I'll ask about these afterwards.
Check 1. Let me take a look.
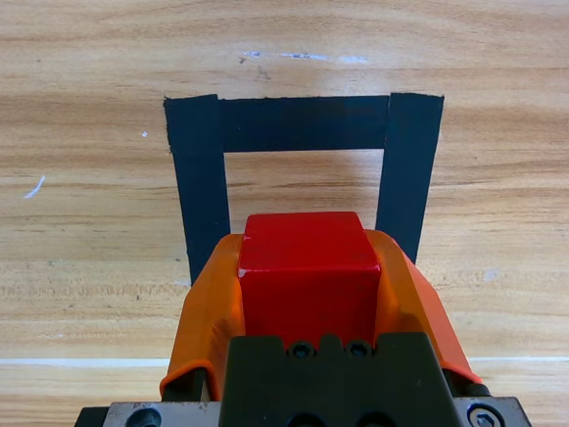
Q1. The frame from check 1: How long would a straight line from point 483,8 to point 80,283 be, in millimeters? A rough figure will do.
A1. 196 mm

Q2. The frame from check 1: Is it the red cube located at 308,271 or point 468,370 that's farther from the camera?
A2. the red cube located at 308,271

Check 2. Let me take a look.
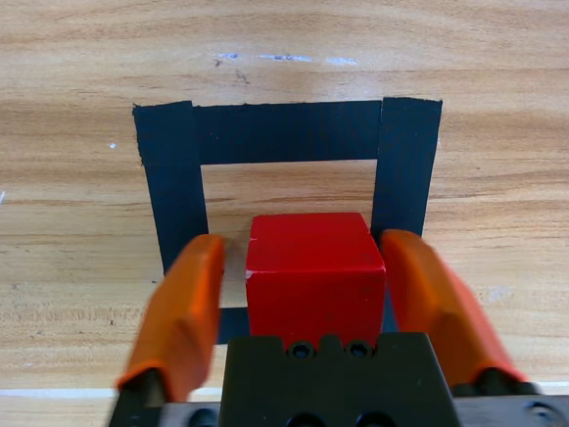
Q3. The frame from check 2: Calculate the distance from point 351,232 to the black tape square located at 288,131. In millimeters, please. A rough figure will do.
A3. 40 mm

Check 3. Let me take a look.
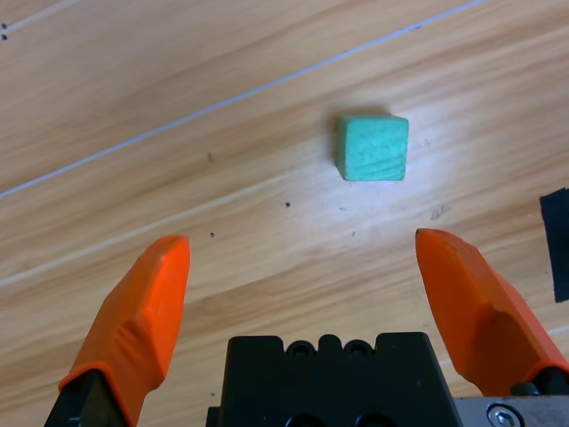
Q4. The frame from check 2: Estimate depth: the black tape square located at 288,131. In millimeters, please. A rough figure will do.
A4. 132 mm

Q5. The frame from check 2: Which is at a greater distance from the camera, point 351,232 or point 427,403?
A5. point 351,232

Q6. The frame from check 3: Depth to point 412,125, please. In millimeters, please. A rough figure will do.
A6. 288 mm

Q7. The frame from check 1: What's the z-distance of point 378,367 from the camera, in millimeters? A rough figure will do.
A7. 71 mm

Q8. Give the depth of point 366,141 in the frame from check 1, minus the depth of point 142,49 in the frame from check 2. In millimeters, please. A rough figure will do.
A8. 28 mm

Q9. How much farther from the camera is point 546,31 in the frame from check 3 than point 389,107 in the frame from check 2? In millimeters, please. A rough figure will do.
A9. 139 mm

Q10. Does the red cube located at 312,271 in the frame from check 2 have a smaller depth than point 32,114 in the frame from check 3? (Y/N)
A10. Y

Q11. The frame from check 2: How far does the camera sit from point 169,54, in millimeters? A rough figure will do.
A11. 122 mm

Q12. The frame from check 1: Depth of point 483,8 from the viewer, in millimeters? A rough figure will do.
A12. 130 mm

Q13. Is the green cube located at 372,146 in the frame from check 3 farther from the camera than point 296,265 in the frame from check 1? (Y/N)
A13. Y

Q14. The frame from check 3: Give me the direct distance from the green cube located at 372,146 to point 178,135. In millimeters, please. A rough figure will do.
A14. 143 mm

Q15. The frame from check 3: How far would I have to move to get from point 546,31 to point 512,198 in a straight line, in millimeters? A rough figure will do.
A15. 120 mm

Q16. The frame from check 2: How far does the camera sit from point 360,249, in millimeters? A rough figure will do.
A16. 119 mm

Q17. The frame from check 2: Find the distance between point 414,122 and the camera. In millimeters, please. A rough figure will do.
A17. 131 mm

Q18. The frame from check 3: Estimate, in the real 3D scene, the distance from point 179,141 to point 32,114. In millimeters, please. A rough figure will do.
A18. 111 mm

